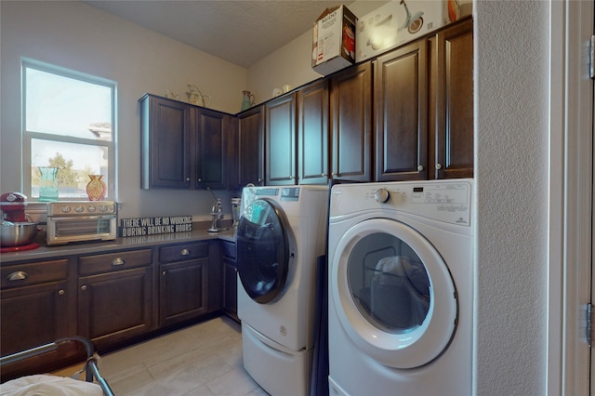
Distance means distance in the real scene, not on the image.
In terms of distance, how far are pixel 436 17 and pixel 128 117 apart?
271 cm

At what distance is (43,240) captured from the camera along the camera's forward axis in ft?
6.68

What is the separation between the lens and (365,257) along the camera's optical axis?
119 centimetres

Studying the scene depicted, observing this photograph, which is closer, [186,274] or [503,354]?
[503,354]

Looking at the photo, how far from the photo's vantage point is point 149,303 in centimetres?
209

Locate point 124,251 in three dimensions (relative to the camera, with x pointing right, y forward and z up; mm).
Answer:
(-1360, 1981, -419)

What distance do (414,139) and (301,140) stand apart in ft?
3.21

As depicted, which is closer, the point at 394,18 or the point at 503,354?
the point at 503,354

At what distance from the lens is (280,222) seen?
1411mm

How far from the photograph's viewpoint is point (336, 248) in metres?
1.21

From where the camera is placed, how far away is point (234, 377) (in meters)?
1.68

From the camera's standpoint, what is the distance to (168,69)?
2760mm

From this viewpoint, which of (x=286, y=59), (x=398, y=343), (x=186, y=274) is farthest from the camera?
(x=286, y=59)

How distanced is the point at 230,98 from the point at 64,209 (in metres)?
2.12

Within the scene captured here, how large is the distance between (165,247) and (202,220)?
847 millimetres

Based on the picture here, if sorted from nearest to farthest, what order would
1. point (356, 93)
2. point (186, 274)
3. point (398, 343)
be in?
point (398, 343), point (356, 93), point (186, 274)

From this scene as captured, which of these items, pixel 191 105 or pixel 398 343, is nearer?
pixel 398 343

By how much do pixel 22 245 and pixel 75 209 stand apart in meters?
0.37

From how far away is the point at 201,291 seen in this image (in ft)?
7.82

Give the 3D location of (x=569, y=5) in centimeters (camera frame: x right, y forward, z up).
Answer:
(62, 58, 44)

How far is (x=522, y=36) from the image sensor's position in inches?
25.4

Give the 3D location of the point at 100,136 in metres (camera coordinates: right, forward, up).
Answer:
(-1.90, 2.44, 0.60)

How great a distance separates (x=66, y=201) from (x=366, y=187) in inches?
95.6
